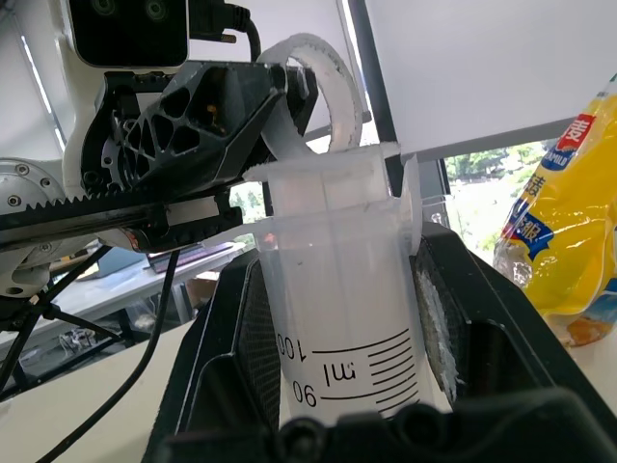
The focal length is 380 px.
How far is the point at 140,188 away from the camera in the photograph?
0.365ft

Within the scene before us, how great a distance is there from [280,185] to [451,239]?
0.038 m

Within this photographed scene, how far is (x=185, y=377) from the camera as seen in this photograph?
0.060 metres

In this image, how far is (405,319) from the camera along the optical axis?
0.267 feet

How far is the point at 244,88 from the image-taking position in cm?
7.5

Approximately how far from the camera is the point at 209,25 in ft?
0.507

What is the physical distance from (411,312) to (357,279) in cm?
1.6

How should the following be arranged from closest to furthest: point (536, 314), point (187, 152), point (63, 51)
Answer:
point (536, 314) → point (187, 152) → point (63, 51)

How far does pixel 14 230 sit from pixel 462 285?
0.103 m

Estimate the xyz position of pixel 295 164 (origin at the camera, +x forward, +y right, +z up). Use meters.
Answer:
(0.078, -0.002, 0.014)

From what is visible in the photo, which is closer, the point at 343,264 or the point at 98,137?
the point at 343,264

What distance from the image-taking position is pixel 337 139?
81 millimetres

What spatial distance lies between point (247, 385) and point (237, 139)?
47mm

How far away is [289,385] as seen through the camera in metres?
0.086

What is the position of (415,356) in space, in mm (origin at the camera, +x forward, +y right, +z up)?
(83, 25, -28)

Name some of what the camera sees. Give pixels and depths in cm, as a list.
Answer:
- graduated barrel (339,317): 7.8 cm

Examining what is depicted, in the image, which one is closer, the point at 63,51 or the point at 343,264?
the point at 343,264

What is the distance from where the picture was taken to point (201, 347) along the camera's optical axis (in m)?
0.064
